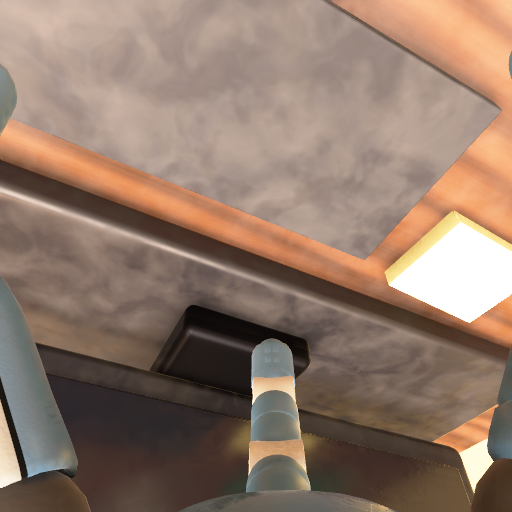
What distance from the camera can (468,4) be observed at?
0.296m

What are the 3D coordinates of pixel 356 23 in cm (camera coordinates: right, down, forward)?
(6.9, -15.9, 28.7)

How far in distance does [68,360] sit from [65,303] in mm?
63

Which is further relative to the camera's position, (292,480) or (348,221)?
(348,221)

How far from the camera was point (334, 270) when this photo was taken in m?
0.470

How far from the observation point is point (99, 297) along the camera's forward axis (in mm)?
436

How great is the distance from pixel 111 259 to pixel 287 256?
180 millimetres

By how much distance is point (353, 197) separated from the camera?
38.3 centimetres

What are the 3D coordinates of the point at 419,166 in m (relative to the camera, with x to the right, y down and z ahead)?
(0.141, -0.077, 0.362)

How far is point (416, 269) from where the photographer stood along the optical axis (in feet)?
1.441

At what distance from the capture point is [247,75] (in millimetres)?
309

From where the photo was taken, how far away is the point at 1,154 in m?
0.369

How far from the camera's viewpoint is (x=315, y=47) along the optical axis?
11.69 inches

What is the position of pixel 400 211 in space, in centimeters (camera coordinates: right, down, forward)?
(13.6, -4.2, 39.4)

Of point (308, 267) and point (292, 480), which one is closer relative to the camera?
point (292, 480)

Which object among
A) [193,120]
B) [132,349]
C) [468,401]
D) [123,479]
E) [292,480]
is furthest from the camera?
[468,401]

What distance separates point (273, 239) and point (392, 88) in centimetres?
18.4

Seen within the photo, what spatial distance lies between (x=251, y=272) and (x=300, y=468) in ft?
0.980

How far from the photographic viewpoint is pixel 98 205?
383 millimetres

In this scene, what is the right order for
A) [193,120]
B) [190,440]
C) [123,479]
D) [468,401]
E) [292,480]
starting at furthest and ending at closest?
1. [468,401]
2. [190,440]
3. [123,479]
4. [193,120]
5. [292,480]

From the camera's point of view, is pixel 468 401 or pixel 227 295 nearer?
pixel 227 295

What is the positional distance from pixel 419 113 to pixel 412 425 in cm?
49.1

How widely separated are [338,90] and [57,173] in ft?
0.844
